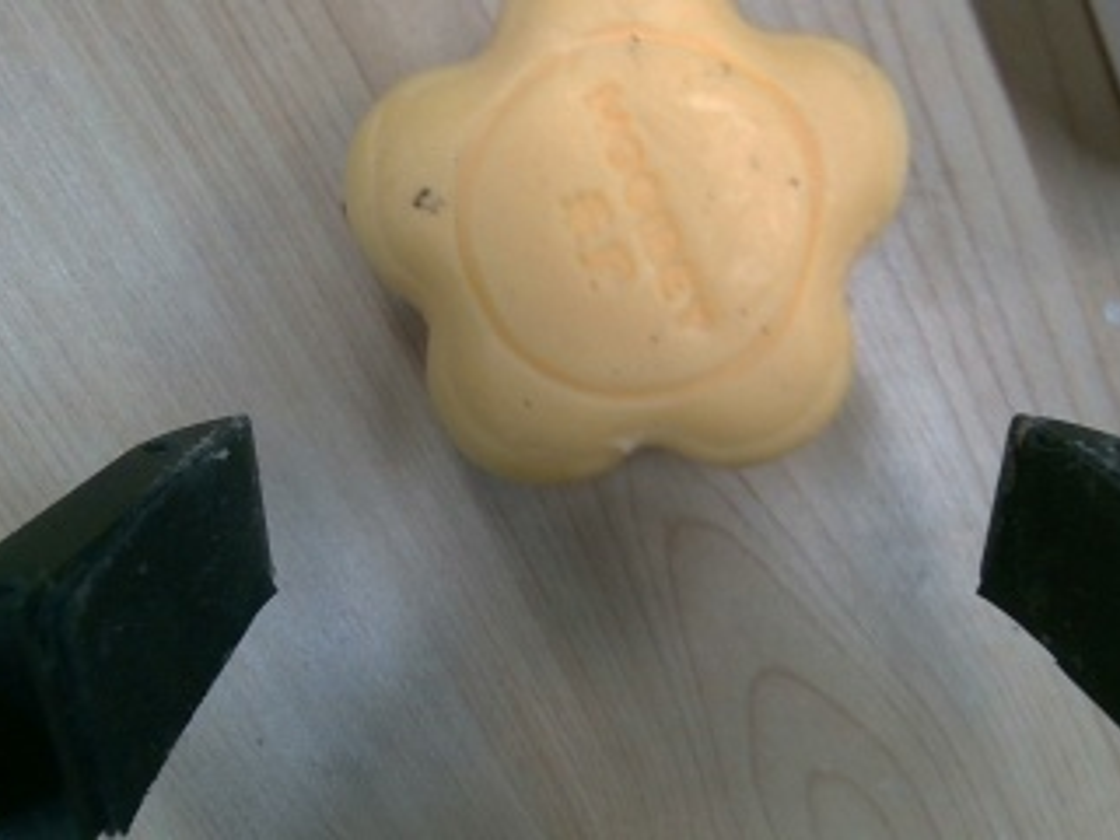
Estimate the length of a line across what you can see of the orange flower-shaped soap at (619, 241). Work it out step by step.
Physical size ≈ 5.8 cm
Edges: (358, 241), (869, 241)
Apparent size = 869 - 358 = 511 px
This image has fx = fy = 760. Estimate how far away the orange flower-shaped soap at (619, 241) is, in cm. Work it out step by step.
Depth = focal length * physical size / apparent size = 760 * 5.8 / 511 = 8.6 cm
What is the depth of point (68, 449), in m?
0.120
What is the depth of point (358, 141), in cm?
8.6
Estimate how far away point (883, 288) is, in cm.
11.6
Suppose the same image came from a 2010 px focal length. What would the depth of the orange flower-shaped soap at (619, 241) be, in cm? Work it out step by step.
Depth = focal length * physical size / apparent size = 2010 * 5.8 / 511 = 22.8 cm
